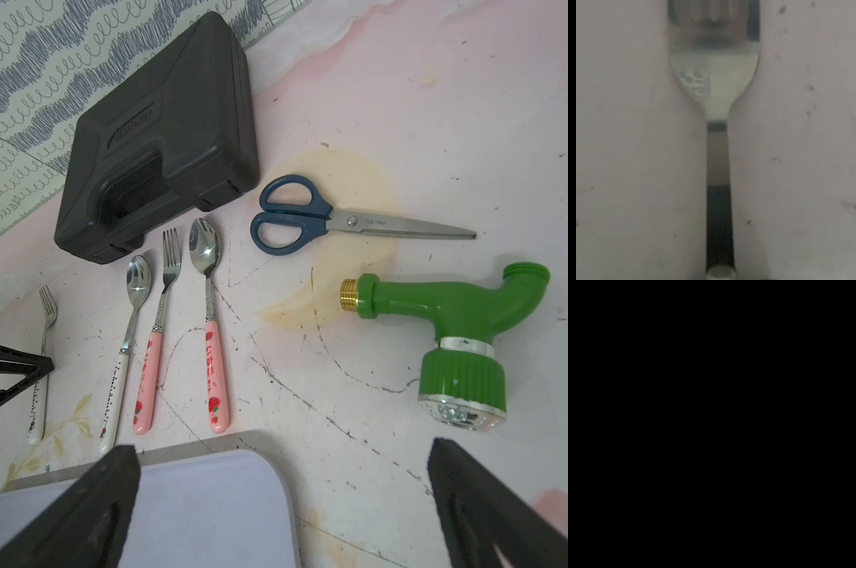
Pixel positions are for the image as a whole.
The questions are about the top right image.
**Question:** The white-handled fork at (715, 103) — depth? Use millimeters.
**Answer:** approx. 91 mm

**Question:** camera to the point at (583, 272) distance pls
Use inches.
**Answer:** approx. 4 in

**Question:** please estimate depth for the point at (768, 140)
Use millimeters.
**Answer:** approx. 94 mm

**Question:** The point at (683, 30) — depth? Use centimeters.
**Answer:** approx. 9 cm

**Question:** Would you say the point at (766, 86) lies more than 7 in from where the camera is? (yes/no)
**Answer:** no

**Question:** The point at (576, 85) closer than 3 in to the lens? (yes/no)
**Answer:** no

